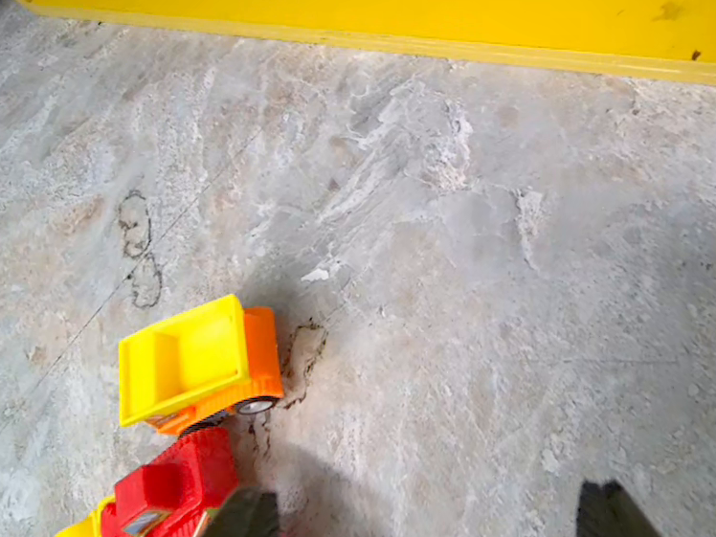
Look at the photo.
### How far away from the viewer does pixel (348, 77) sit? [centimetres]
25.0 cm

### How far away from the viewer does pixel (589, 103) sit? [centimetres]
19.6 cm

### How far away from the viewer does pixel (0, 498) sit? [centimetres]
28.4 cm

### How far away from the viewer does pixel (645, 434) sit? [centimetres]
16.9 cm

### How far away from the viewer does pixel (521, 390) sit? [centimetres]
18.8 cm

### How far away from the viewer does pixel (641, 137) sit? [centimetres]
18.6 cm

